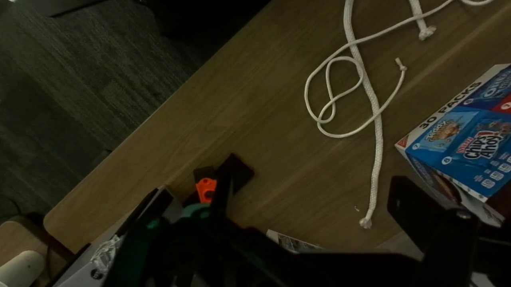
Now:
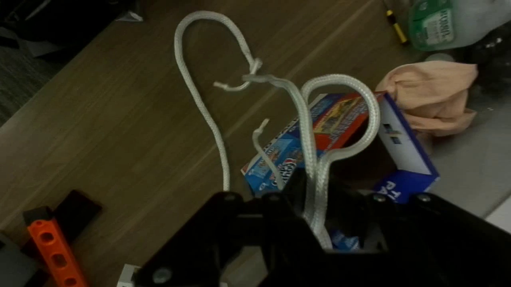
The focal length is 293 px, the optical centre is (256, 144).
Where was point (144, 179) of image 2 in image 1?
[296, 147]
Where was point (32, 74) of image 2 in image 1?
[157, 52]
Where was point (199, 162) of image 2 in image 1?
[352, 134]
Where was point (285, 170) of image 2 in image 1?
[483, 142]
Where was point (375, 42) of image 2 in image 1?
out of view
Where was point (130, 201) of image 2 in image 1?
[280, 168]
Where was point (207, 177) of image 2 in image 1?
[358, 150]
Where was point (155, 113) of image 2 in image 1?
[315, 80]
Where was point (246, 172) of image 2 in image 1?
[406, 146]
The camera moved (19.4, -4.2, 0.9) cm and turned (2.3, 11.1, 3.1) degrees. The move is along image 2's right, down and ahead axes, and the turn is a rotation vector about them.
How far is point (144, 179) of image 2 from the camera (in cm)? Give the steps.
In image 1: (296, 147)
Lens distortion: small
Corrected for the turn = (296, 147) rotated by (-2.3, -11.1, -3.1) degrees = (239, 158)
Parallax in x = 239 - 144 = 95 px
Pixels from centre = 239 - 256 = -17 px
Depth = (focal length * move right - pixels from centre * move ahead) / parallax = (293 * 19.4 - (-17) * 0.9) / 95 = (5684.2 - (-15.3)) / 95 = 5699.5 / 95 = 60.0 cm
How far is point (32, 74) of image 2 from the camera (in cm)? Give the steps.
In image 1: (157, 52)
Lens distortion: small
Corrected for the turn = (157, 52) rotated by (-2.3, -11.1, -3.1) degrees = (85, 64)
Parallax in x = 85 - 32 = 53 px
Pixels from centre = 85 - 256 = -171 px
Depth = (focal length * move right - pixels from centre * move ahead) / parallax = (293 * 19.4 - (-171) * 0.9) / 53 = (5684.2 - (-153.9)) / 53 = 5838.1 / 53 = 110.2 cm
